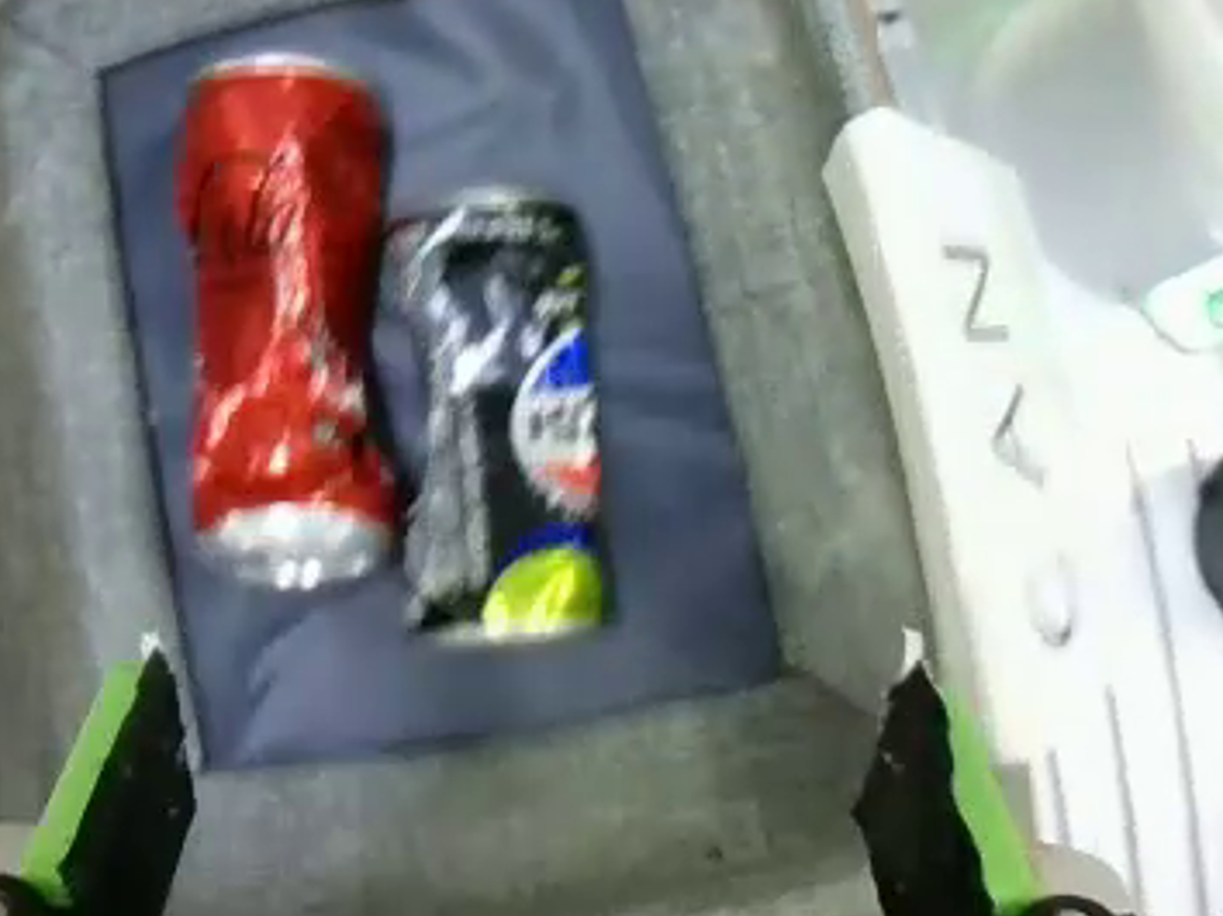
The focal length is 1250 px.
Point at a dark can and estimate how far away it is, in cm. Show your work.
Pixel: (485, 271)
Opposite edges: (482, 191), (507, 636)
Span in the image = √((507 − 482)² + (636 − 191)²) = 446 px
Physical span ≈ 10.7 cm
Depth = focal length × physical span ÷ span in the image = 1250 × 10.7 ÷ 446 = 30.0 cm
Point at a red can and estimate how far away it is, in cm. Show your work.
Pixel: (278, 178)
Opposite edges: (275, 55), (294, 584)
Span in the image = √((294 − 275)² + (584 − 55)²) = 529 px
Physical span ≈ 13.2 cm
Depth = focal length × physical span ÷ span in the image = 1250 × 13.2 ÷ 529 = 31.2 cm
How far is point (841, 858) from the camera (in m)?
0.234
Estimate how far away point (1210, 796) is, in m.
0.427
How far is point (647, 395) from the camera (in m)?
0.332
